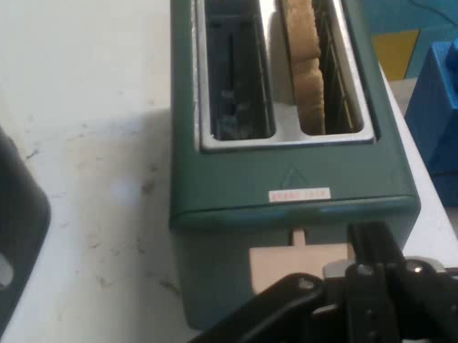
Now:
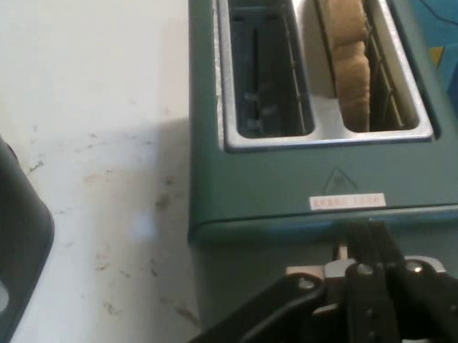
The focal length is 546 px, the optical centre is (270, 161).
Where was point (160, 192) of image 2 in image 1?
[146, 178]
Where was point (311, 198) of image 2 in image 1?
[270, 192]
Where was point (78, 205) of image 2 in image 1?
[71, 190]
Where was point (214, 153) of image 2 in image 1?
[191, 153]
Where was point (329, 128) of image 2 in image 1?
[288, 131]
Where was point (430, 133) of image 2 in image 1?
[371, 136]
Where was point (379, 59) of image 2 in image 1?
[336, 67]
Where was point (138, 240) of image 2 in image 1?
[126, 221]
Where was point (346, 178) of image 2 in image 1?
[300, 175]
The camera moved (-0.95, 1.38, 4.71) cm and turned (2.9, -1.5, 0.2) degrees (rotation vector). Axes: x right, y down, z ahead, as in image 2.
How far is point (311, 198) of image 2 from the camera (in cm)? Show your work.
In image 1: (270, 192)
Lens distortion: small
Corrected for the turn = (270, 192) rotated by (-2.9, 1.5, -0.2) degrees = (284, 220)
Disparity in x = 284 − 311 = -27 px
Pixels from centre = 284 − 270 = 14 px
Depth = (focal length × move right − pixels from centre × move ahead) / disparity = (546 × (-0.95) − 14 × 4.71) / (-27) = (-518.7 − 65.94) / (-27) = -584.64 / (-27) = 21.7 cm
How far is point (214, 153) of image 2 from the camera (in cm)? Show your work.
In image 1: (191, 153)
Lens distortion: small
Corrected for the turn = (191, 153) rotated by (-2.9, 1.5, -0.2) degrees = (206, 181)
Disparity in y = 181 − 153 = 28 px
Pixels from centre = 181 − 161 = 20 px
Depth = (focal length × move down − pixels from centre × move ahead) / disparity = (546 × 1.38 − 20 × 4.71) / 28 = (753.48 − 94.2) / 28 = 659.28 / 28 = 23.5 cm
